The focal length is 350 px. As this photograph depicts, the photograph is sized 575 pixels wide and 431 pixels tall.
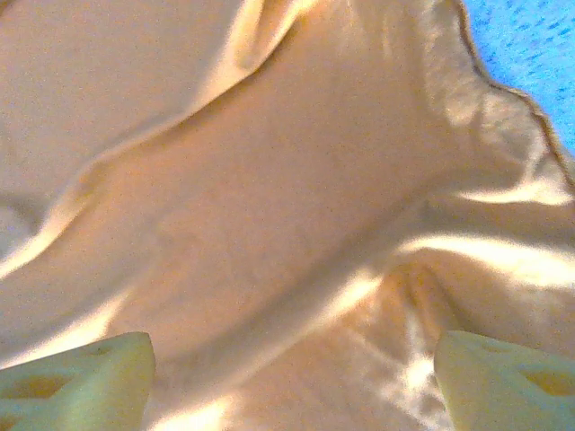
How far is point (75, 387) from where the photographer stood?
0.065m

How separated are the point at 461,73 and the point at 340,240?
0.096m

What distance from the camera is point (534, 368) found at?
70mm

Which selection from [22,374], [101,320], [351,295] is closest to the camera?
[22,374]

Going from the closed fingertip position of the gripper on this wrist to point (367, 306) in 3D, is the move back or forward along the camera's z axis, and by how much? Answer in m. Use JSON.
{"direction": "forward", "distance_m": 0.084}

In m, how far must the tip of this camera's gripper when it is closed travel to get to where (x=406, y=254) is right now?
0.096

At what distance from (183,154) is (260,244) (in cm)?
7.5

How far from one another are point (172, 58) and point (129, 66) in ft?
0.117

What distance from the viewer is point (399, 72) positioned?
0.551 feet

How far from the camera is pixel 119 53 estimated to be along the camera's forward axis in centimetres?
23.4

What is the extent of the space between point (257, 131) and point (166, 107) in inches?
2.64

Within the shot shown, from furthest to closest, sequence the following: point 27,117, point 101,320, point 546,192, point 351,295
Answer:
1. point 27,117
2. point 101,320
3. point 351,295
4. point 546,192

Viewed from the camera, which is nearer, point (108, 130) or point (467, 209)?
point (467, 209)

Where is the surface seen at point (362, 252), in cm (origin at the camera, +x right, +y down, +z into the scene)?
(3.7, 1.7, 17.7)

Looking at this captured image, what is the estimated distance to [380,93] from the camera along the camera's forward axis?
0.171 metres

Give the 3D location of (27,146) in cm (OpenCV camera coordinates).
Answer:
(-20.5, -5.7, 27.3)

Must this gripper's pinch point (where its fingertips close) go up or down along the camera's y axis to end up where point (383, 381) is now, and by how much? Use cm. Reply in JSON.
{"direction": "down", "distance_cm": 4.7}

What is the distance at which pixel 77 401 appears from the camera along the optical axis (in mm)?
64

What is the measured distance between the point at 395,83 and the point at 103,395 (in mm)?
167

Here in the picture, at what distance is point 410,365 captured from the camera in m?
0.170

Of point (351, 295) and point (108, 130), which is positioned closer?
point (351, 295)

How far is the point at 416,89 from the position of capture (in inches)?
6.50

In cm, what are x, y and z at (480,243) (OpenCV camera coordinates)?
(8.6, 1.1, 15.7)

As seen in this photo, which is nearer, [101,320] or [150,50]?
[150,50]

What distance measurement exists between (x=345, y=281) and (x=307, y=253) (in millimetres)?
25

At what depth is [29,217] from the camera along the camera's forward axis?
27.5 centimetres

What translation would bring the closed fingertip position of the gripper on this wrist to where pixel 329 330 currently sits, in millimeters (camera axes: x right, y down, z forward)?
(20, 24, 92)
